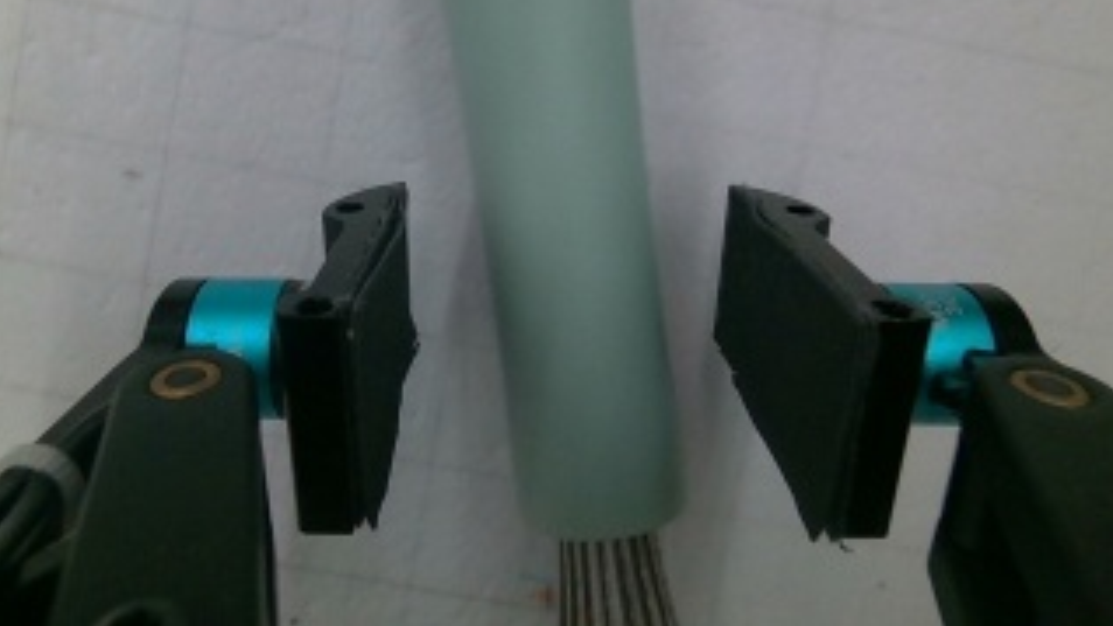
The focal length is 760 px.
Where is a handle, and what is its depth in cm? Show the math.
Location: (551, 54)
Endpoints: (473, 170), (643, 150)
Size in the image = √((643 − 473)² + (170 − 150)²) = 171 px
True size ≈ 2.3 cm
Depth = focal length × true size ÷ size in the image = 760 × 2.3 ÷ 171 = 10.2 cm
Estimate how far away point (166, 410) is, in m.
0.063
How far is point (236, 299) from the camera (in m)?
0.078
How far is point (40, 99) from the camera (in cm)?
11.4
